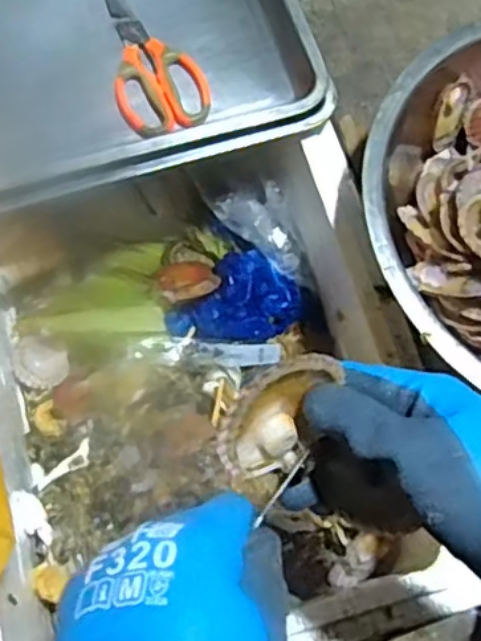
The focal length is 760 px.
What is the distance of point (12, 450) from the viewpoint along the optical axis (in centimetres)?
72.8

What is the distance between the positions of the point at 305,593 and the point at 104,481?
7.88 inches

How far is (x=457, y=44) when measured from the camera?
2.109 ft

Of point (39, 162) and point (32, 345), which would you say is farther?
point (32, 345)

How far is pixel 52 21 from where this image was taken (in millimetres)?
728

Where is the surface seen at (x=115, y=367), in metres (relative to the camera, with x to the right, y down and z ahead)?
(-0.133, 0.049, 0.812)

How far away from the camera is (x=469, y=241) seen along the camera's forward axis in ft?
2.028

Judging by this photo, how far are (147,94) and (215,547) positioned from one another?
46.2 centimetres

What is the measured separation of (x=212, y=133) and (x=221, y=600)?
0.453 metres

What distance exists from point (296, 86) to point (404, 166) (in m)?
0.128

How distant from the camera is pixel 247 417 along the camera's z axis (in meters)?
0.374

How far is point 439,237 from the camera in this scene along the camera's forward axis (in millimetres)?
638

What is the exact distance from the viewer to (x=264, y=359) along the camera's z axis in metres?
0.725

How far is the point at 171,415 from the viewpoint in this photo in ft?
2.330

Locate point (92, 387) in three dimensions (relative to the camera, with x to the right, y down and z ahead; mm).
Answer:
(-160, 70, 816)

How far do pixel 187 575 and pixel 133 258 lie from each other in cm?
53.5

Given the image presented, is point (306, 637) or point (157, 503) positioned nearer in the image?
point (306, 637)

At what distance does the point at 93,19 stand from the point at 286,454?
0.521m

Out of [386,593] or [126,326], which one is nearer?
[386,593]

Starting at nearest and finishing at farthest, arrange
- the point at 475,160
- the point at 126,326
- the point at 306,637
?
1. the point at 306,637
2. the point at 475,160
3. the point at 126,326

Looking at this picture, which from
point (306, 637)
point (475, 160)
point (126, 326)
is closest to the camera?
point (306, 637)

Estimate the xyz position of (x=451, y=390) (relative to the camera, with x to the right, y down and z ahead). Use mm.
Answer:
(102, 33, 377)

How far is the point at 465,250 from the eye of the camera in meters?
0.619
